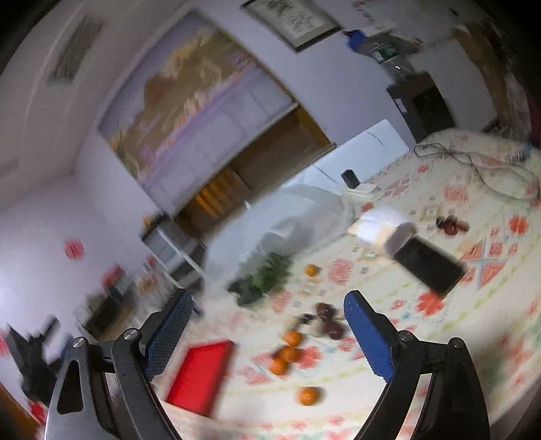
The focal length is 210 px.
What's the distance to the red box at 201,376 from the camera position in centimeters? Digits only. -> 51.5
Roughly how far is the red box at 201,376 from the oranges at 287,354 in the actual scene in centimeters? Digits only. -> 34.4
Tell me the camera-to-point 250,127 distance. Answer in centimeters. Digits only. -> 143.0
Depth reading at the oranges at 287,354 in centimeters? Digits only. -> 37.3
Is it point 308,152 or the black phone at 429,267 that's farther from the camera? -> point 308,152
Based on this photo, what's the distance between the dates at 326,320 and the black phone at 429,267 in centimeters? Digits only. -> 23.7
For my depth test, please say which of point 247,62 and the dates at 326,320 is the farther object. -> point 247,62
